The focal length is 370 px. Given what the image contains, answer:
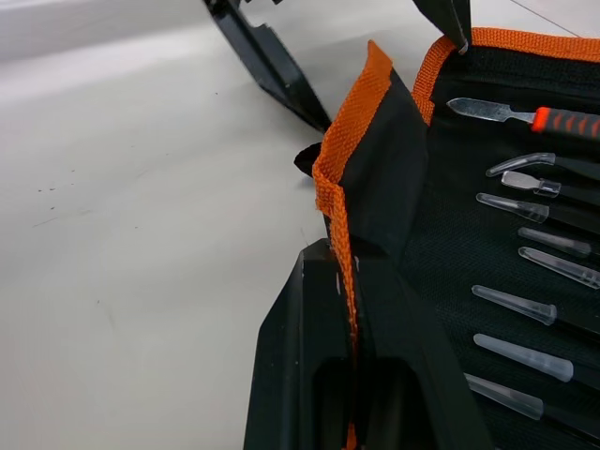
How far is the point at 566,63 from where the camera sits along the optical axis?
16.4 cm

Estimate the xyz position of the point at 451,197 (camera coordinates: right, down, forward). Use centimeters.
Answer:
(5.7, -0.9, 13.9)

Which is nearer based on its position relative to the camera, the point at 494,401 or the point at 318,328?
the point at 318,328

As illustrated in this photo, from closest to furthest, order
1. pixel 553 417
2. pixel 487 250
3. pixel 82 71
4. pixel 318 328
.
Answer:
pixel 318 328 < pixel 553 417 < pixel 487 250 < pixel 82 71

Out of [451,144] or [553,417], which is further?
[451,144]

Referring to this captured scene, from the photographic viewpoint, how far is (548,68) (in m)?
0.165

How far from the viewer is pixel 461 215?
0.134 meters

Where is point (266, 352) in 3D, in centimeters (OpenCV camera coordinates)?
(-0.6, 2.1, 6.0)

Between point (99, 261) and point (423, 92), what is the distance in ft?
0.502

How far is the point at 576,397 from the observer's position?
10.1 centimetres

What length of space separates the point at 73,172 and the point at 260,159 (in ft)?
0.251

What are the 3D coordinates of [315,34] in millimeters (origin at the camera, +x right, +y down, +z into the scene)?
(9, -111, 218)

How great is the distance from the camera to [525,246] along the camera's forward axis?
0.128 m

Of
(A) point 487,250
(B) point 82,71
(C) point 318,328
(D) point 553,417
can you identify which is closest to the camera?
(C) point 318,328

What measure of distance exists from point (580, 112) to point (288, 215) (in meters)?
0.134

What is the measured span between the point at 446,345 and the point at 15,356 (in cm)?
11.5

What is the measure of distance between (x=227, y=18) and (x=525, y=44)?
0.136 meters

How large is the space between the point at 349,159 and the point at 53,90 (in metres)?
0.166

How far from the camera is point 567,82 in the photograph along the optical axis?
16.2cm

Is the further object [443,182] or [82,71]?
[82,71]

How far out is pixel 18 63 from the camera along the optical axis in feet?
0.652

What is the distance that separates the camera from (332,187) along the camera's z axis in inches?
3.73

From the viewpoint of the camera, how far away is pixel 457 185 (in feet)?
0.470
